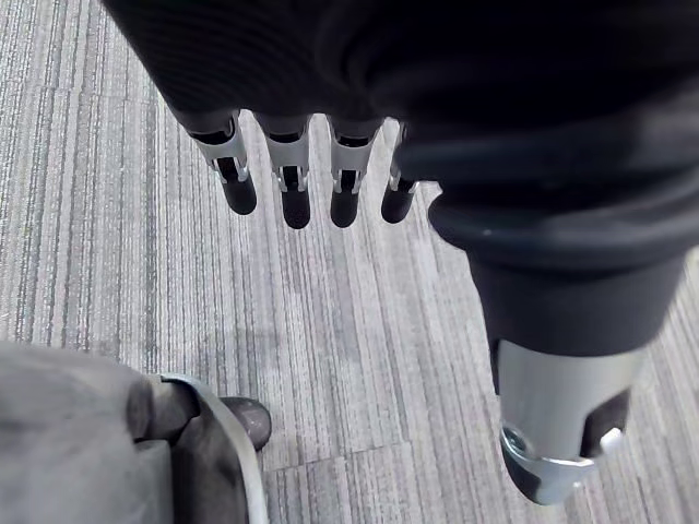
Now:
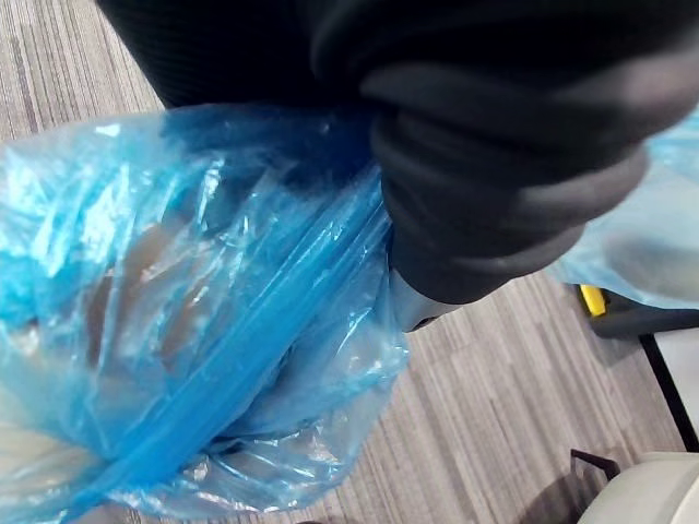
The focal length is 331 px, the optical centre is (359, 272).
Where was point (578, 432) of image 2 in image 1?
out of view
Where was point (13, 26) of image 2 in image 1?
out of view
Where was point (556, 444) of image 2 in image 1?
out of view
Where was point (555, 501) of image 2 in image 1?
out of view
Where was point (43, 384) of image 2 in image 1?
out of view
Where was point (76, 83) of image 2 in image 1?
out of view
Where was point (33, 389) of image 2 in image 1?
out of view
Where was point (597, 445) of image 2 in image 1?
out of view
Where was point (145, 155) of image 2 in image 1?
out of view
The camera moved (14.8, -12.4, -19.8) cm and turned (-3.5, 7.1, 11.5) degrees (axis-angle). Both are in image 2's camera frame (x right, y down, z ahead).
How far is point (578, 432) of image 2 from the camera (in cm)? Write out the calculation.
In image 1: out of view, so can't triangulate
Depth ≈ 105.4 cm
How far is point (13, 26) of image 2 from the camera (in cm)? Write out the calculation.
In image 1: out of view, so can't triangulate
Depth ≈ 58.5 cm
